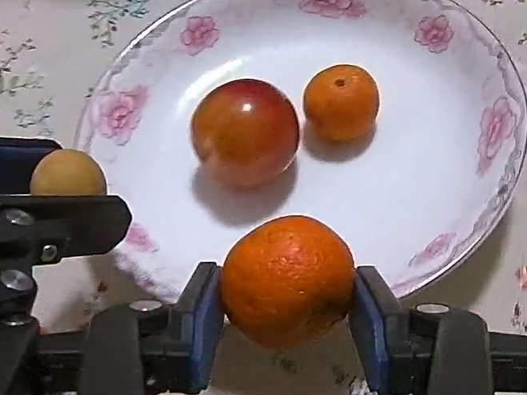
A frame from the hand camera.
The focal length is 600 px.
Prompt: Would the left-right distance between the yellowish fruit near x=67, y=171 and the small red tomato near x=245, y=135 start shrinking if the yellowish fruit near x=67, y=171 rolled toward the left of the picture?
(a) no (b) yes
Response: a

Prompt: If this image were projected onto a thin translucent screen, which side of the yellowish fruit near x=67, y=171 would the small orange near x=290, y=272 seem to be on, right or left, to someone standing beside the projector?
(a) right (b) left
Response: a

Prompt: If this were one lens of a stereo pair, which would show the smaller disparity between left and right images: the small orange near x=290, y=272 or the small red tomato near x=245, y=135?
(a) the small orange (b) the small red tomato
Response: b

